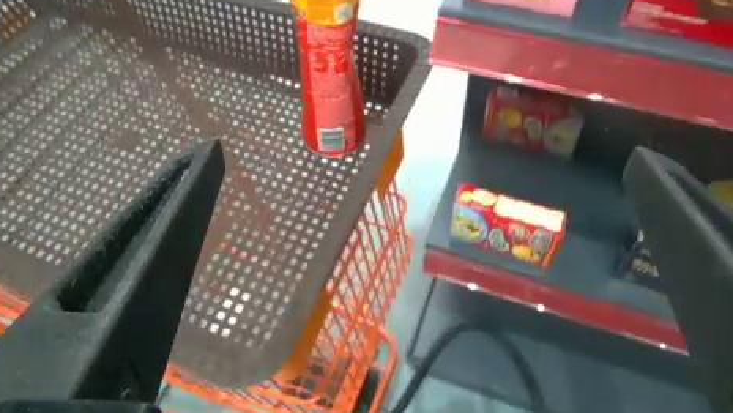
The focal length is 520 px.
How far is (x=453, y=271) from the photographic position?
765 millimetres

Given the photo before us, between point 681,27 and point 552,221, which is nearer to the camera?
point 681,27

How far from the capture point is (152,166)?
20.50 inches

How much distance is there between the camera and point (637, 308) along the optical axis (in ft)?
2.300

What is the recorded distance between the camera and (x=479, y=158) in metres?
0.838

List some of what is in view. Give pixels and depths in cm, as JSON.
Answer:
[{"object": "can", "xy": [325, 51], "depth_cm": 39.4}]

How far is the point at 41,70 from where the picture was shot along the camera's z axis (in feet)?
1.956

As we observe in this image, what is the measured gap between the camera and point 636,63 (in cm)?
39.3

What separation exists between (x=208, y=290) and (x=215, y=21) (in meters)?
0.304

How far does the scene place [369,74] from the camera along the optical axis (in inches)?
20.96

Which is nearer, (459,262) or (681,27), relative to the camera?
(681,27)

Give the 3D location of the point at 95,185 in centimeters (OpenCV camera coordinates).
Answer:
(-25.7, -2.1, 50.7)

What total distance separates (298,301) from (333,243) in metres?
0.047

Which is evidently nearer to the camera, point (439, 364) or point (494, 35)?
point (494, 35)

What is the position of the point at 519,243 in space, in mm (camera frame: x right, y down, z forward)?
(212, 50, 709)

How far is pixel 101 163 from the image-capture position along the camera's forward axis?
52.3cm

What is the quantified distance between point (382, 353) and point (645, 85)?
2.553 feet

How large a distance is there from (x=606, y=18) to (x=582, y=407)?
808 mm
